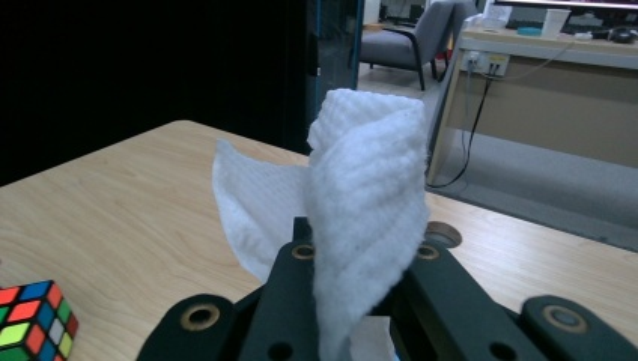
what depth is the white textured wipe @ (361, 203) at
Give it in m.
About 0.073m.
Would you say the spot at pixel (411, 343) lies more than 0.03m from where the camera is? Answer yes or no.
Yes.
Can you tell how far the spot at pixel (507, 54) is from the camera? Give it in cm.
About 126.1cm.
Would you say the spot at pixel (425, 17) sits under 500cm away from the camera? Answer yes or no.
Yes.
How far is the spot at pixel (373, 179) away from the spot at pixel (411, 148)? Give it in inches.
About 0.6in.
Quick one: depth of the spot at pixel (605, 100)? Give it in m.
About 1.188m.
